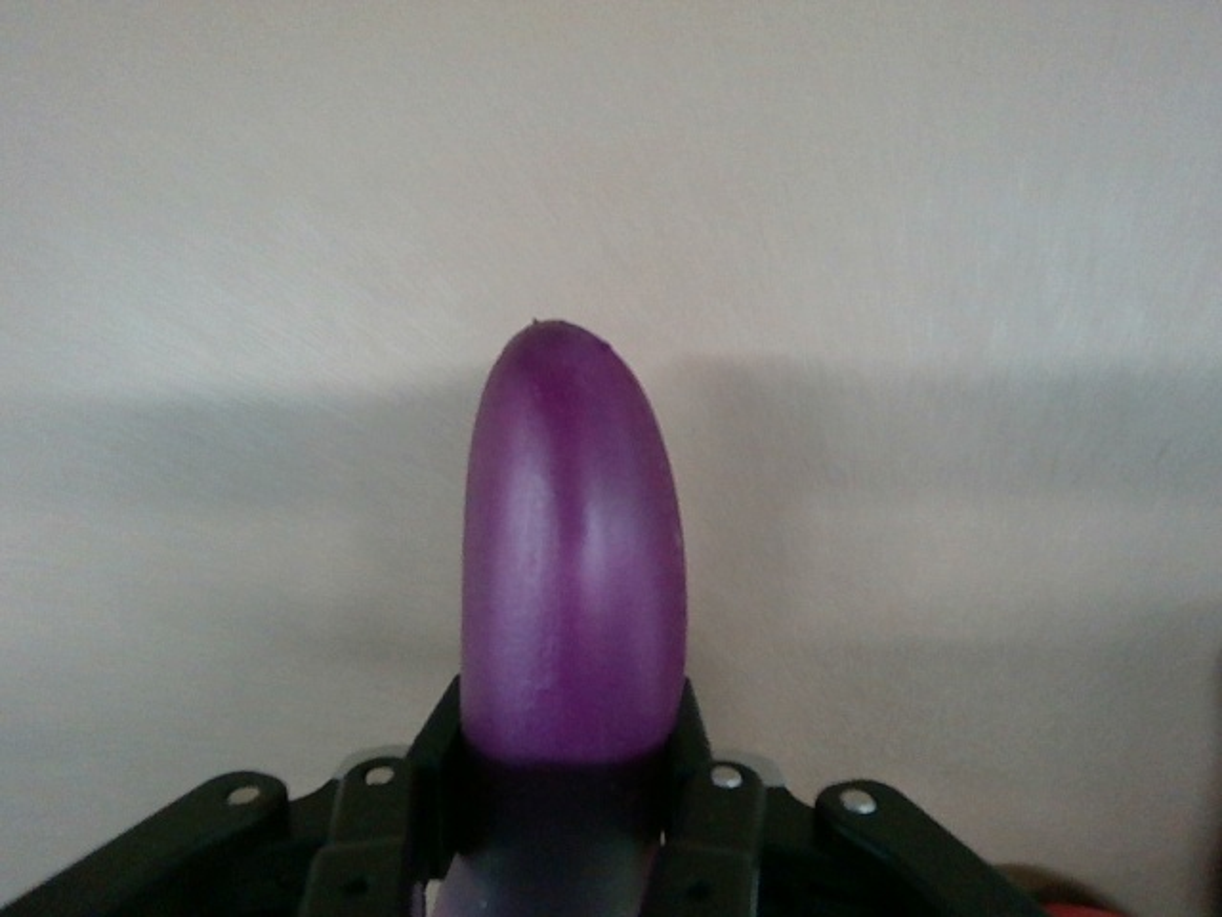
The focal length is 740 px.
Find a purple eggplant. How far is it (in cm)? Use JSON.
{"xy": [575, 591], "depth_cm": 11.4}
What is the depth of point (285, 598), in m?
0.201
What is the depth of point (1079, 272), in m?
0.170
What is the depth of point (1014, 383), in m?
0.175
